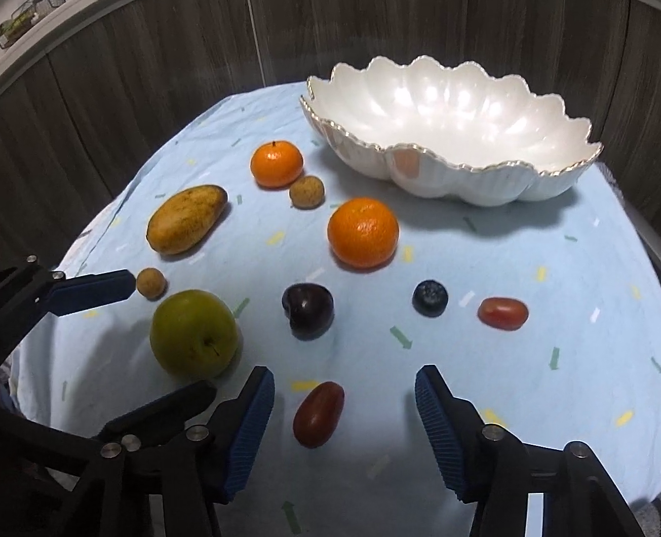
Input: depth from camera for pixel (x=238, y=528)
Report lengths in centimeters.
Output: 10.3 cm.
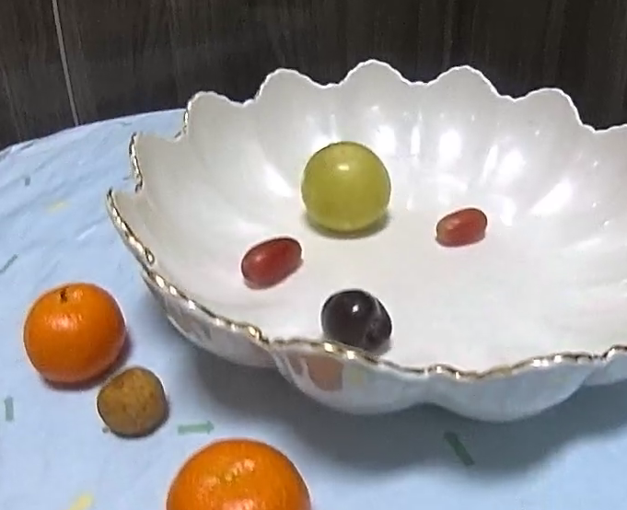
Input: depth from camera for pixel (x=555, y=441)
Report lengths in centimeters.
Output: 19.6 cm.
